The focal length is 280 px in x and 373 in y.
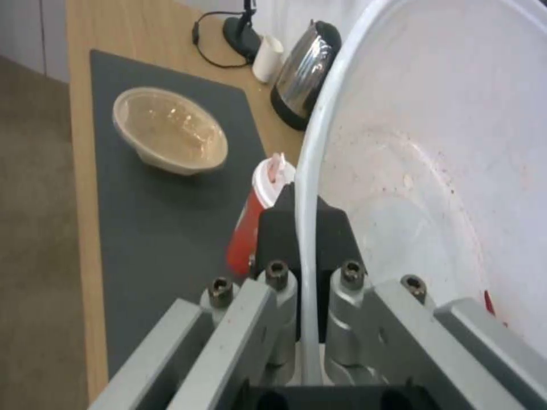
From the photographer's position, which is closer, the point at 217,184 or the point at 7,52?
the point at 217,184

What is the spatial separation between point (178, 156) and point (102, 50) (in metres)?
0.282

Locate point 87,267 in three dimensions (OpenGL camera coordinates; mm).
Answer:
(-286, -72, -415)

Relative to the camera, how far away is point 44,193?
1188 millimetres

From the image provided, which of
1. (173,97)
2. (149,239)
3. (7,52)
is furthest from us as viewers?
(7,52)

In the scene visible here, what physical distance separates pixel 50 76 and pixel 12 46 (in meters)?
0.159

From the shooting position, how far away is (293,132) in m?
0.887

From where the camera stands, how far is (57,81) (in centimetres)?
147.3

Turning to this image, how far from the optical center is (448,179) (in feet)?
0.678

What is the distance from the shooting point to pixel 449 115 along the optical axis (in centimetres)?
18.9

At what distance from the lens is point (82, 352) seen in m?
0.999

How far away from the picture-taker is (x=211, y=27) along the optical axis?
3.064 ft

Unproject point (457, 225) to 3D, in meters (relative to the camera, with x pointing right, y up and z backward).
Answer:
(0.138, -0.012, -0.209)

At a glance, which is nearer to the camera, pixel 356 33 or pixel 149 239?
pixel 356 33

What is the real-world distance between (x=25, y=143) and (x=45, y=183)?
0.189 metres

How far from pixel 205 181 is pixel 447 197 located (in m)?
0.490

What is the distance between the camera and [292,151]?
832 mm

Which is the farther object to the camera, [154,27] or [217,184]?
[154,27]

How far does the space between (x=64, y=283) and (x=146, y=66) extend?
0.809 meters

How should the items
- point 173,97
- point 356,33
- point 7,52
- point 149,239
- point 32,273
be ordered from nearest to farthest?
point 356,33
point 149,239
point 173,97
point 32,273
point 7,52

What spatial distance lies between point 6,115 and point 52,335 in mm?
842

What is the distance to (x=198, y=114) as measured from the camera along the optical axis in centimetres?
59.4

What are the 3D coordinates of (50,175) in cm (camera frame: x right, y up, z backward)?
(-101.9, 10.0, -123.5)
